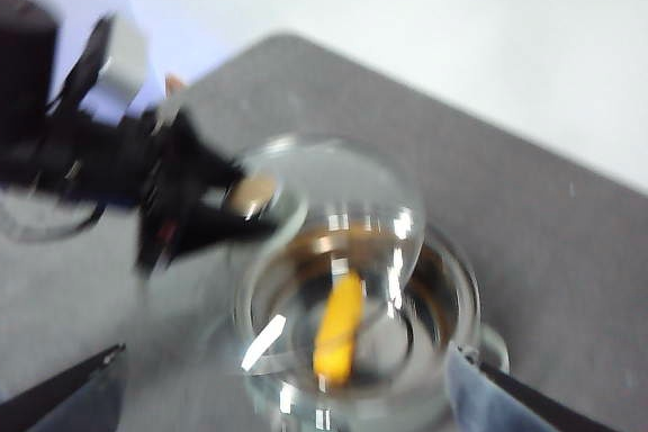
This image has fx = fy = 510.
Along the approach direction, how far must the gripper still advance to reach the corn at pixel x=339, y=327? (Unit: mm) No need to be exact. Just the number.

356

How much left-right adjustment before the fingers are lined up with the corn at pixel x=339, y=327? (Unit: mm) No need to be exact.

45 to the right

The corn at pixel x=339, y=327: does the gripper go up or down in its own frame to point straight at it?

down

